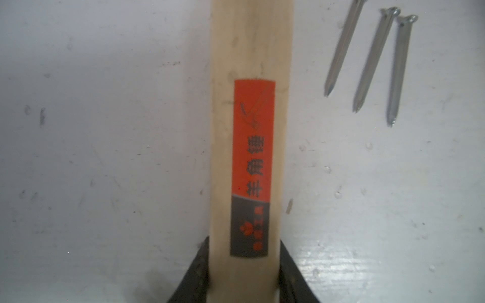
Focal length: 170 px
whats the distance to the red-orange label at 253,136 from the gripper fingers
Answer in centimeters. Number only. 6
